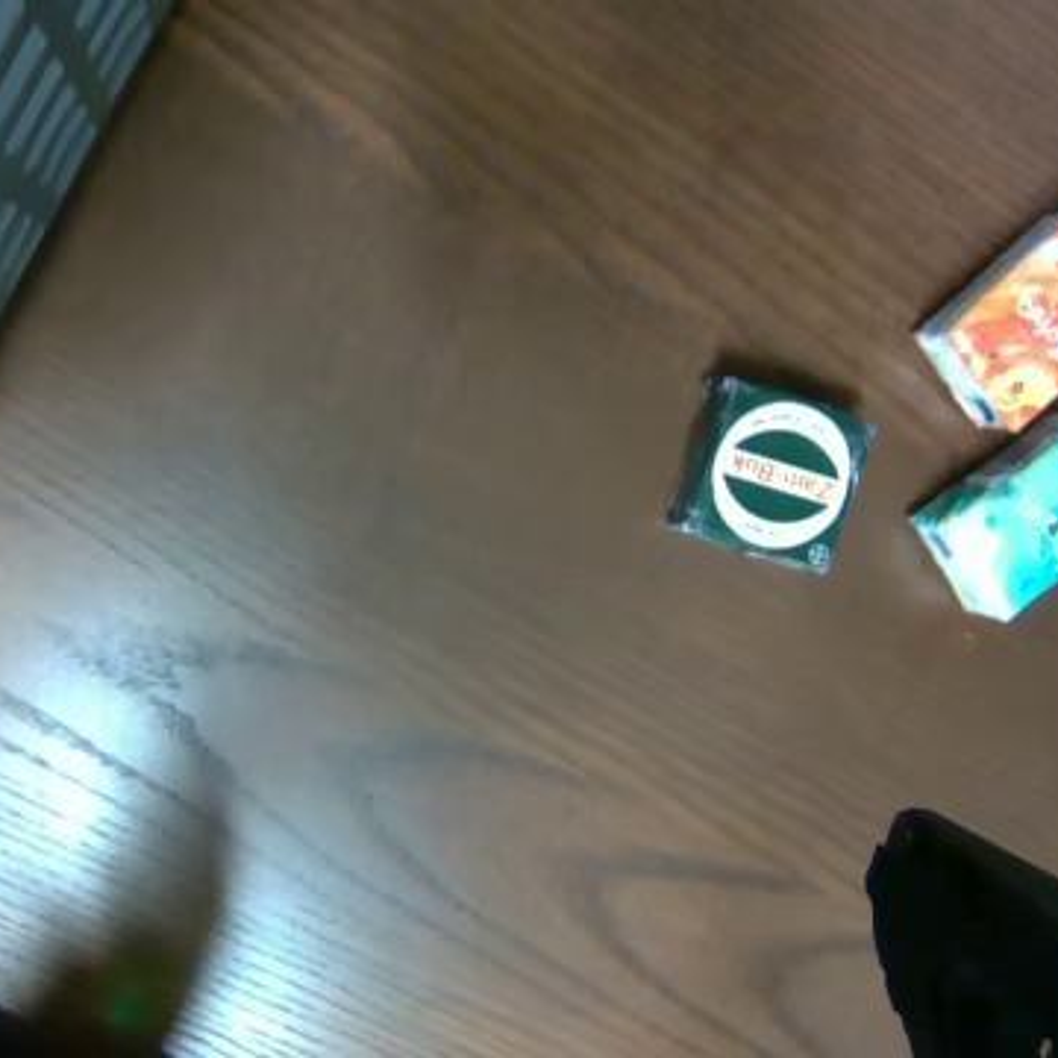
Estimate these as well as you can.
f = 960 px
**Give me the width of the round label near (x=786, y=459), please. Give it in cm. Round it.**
5 centimeters

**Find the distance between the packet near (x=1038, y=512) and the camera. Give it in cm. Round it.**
37 centimeters

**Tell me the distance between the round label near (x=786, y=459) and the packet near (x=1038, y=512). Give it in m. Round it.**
0.10 meters

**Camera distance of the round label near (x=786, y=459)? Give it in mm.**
363 millimeters

